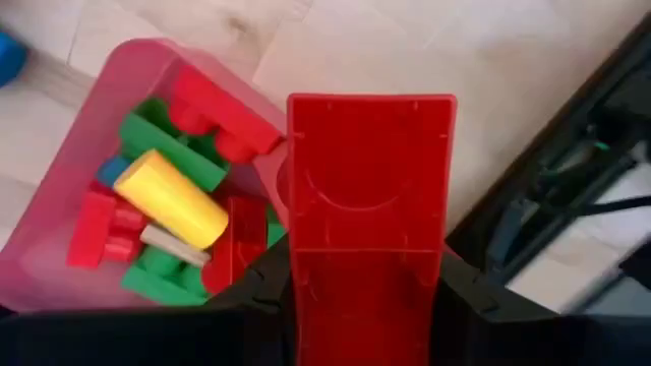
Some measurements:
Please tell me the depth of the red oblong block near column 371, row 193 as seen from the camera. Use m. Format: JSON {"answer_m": 0.068}
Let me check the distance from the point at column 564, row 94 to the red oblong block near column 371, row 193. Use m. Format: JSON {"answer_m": 0.243}
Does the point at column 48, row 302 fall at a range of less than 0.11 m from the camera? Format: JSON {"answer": false}
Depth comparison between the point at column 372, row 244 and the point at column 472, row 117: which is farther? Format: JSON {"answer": "point at column 472, row 117"}
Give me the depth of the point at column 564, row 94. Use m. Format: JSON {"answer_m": 0.235}
